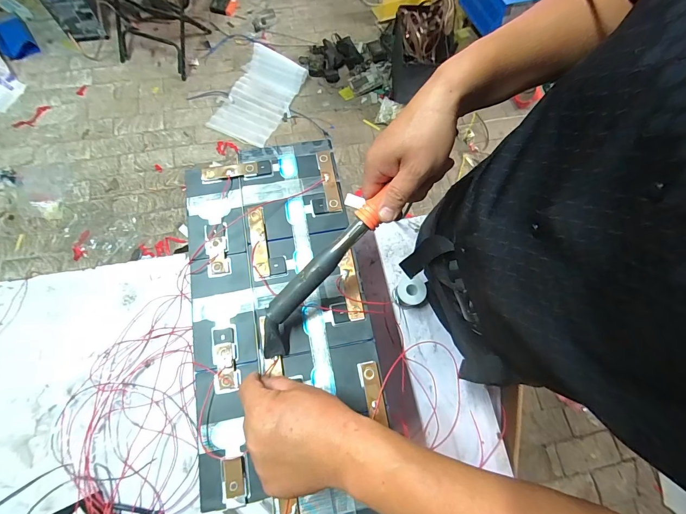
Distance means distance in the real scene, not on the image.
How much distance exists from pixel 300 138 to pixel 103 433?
1.444 meters

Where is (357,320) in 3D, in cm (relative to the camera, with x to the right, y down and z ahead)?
(1.8, 8.3, 43.3)

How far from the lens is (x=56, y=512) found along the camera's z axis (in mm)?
503

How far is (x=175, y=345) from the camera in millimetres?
604

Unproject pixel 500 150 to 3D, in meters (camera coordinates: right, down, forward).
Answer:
(0.156, -0.106, 0.330)

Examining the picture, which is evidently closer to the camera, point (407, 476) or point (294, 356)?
point (407, 476)

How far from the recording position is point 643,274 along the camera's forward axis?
0.204 meters

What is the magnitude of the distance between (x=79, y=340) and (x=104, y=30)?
1966 millimetres

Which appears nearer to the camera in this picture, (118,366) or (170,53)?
(118,366)

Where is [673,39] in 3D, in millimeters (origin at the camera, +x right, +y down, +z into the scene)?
(185, -122, 186)

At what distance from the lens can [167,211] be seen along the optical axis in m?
1.448

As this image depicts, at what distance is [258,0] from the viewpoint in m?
1.950

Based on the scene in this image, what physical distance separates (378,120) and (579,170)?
1.550m

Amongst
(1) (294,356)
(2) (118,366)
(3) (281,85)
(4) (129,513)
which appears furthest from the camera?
(3) (281,85)

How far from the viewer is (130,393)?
0.565m

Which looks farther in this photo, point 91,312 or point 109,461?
point 91,312

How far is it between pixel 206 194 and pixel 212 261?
107 mm

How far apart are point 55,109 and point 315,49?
1.310 m

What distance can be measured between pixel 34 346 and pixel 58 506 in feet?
0.877

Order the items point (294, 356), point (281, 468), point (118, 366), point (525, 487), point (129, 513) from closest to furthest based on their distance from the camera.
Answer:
1. point (525, 487)
2. point (281, 468)
3. point (294, 356)
4. point (129, 513)
5. point (118, 366)

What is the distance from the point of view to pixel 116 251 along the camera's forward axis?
138.1 centimetres

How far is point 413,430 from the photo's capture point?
58.5 cm

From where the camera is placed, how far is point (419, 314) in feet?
2.113
